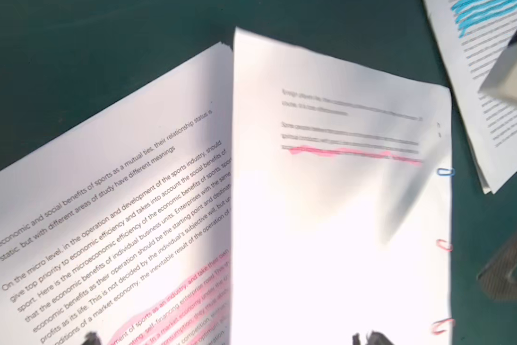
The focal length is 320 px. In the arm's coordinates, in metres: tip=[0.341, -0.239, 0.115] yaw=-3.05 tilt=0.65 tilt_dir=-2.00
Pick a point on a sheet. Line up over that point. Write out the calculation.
Sheet: at (342, 214)
Going straight down, the gripper lands at: (174, 266)
Error right in the picture ≈ 0.124 m
Error up in the picture ≈ 0.025 m
Picture right, in the arm's axes = (cos(yaw), sin(yaw)) = (cos(-3.05), sin(-3.05)) = (-0.996, -0.091)
Picture up, in the arm's axes = (-sin(yaw), cos(yaw)) = (0.091, -0.996)
Move = error right · picture right + error up · picture up = 0.124 · (-0.996, -0.091) + 0.025 · (0.091, -0.996) = (-0.121, -0.036) m
Target = tip + move = (0.341, -0.239) + (-0.121, -0.036) = (0.220, -0.275) m
Length of the move = √((-0.121)² + (-0.036)²) = 0.126 m
Lined up to begin with (within 0.02 m)? 0.126 ≥ 0.02, so no
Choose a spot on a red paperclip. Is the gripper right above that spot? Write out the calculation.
Red paperclip: at (443, 322)
Going straight down, the gripper lands at: (174, 266)
Error right in the picture ≈ 0.226 m
Error up in the picture ≈ -0.062 m
Picture right, in the arm's axes = (cos(yaw), sin(yaw)) = (cos(-3.05), sin(-3.05)) = (-0.996, -0.091)
Picture up, in the arm's axes = (-sin(yaw), cos(yaw)) = (0.091, -0.996)
Move = error right · picture right + error up · picture up = 0.226 · (-0.996, -0.091) + (-0.062) · (0.091, -0.996) = (-0.231, 0.041) m
Target = tip + move = (0.341, -0.239) + (-0.231, 0.041) = (0.110, -0.198) m
Length of the move = √((-0.231)² + 0.041²) = 0.235 m
Lined up (within 0.02 m)? 0.235 ≥ 0.02, so no
